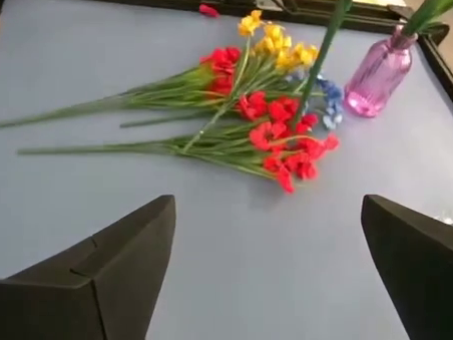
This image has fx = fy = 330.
**Question:** Range to the red flower seen at 269,130? Report lengths in millimeters. Roughly is fine. Leave out the unit.
**Answer:** 384

